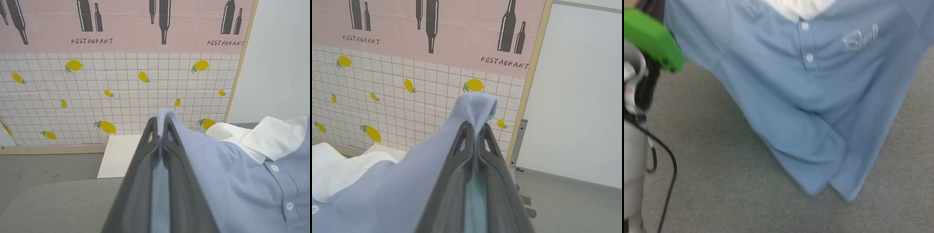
**Question:** nearer the camera? the spot at 532,33 or the spot at 367,92
1. the spot at 367,92
2. the spot at 532,33
**Answer:** 2

**Question:** Compute the depth of the spot at 360,69 in camera coordinates.
1. 1.425 meters
2. 0.801 meters
**Answer:** 2

**Question:** What depth would a depth sensor at the camera report for the spot at 313,129?
1. 1.038 meters
2. 0.679 meters
**Answer:** 1

**Question:** How far away from the viewer does the spot at 497,77 sit?
1. 0.427 meters
2. 1.103 meters
3. 0.686 meters
**Answer:** 3

**Question:** what is distance of the spot at 593,8 to the camera
1. 1.313 meters
2. 0.666 meters
**Answer:** 2

